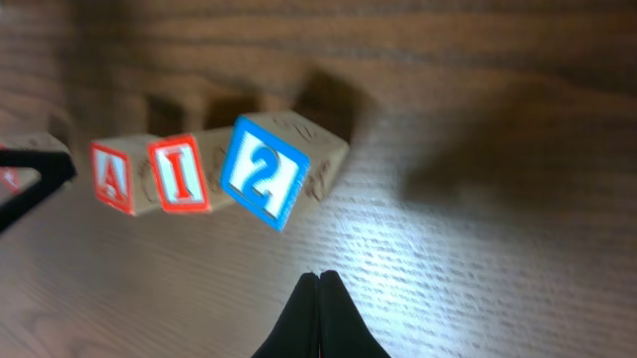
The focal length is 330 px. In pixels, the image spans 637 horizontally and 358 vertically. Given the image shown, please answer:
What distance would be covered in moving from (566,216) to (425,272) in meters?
0.047

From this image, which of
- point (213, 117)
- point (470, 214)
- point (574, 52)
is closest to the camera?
point (574, 52)

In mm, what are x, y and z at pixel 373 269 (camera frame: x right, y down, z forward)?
(22, 36, 131)

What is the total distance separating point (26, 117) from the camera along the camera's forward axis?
242mm

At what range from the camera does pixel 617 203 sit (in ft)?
0.295

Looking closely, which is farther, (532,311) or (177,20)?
(177,20)

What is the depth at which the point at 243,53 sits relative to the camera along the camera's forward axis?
136mm

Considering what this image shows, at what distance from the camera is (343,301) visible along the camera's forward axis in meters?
0.077

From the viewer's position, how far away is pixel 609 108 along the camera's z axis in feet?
0.283

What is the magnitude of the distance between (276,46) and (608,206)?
0.392ft

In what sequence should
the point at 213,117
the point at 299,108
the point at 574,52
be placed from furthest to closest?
the point at 213,117 > the point at 299,108 > the point at 574,52

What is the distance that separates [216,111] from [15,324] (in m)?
0.415

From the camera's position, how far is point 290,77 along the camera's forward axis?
12.9 centimetres

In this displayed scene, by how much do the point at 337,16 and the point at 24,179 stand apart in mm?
199

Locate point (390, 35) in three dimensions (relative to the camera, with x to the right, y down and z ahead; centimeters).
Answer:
(2.4, -4.7, 10.8)

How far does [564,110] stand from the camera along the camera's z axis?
0.091 m

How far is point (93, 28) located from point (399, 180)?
188 millimetres

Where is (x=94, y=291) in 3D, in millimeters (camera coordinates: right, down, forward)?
(-176, 89, 255)

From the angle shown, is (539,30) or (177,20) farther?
(177,20)

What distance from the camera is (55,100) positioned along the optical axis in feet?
0.714

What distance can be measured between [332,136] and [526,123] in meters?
0.062

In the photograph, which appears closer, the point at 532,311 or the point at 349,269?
the point at 532,311

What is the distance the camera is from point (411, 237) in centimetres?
12.0
